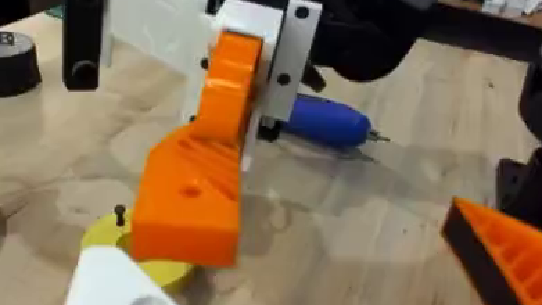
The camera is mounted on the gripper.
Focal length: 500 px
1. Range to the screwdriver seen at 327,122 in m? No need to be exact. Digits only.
0.56
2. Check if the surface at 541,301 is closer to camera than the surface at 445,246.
Yes
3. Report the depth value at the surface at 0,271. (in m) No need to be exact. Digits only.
0.35
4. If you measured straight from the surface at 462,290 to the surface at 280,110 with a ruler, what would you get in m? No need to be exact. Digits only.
0.22
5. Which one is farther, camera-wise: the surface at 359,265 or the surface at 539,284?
surface at 359,265
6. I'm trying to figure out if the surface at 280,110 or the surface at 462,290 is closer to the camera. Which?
surface at 280,110
